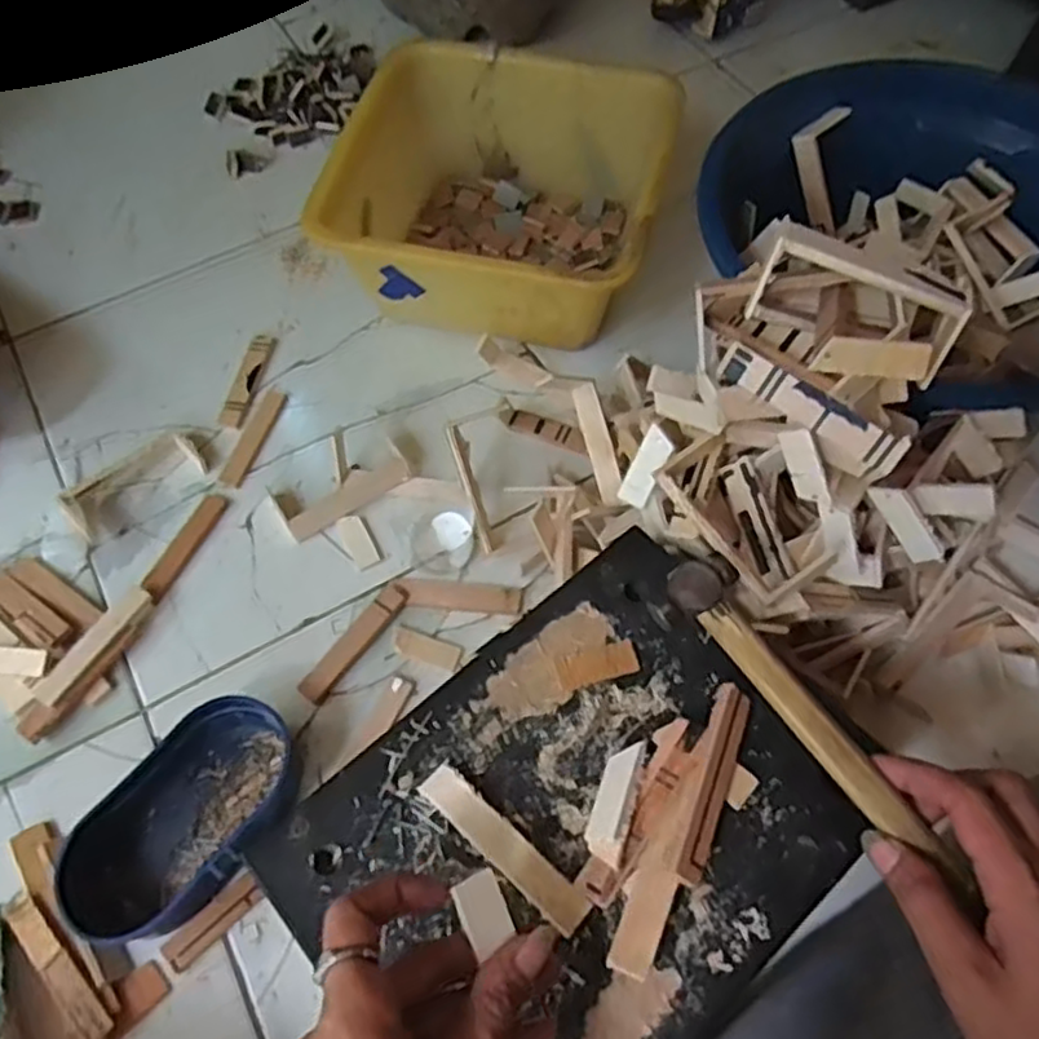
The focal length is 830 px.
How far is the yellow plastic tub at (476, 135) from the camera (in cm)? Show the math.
Edge pixels: (324, 163), (654, 218)
True size ~ 29.6 cm
Apparent size = sqrt((654 - 324)**2 + (218 - 163)**2) = 335 px
Distance = focal length * true size / apparent size = 830 * 29.6 / 335 = 73.3 cm
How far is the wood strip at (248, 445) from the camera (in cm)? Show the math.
Edge pixels: (277, 390), (225, 489)
True size ~ 9.4 cm
Apparent size = sqrt((277 - 225)**2 + (489 - 390)**2) = 112 px
Distance = focal length * true size / apparent size = 830 * 9.4 / 112 = 69.7 cm
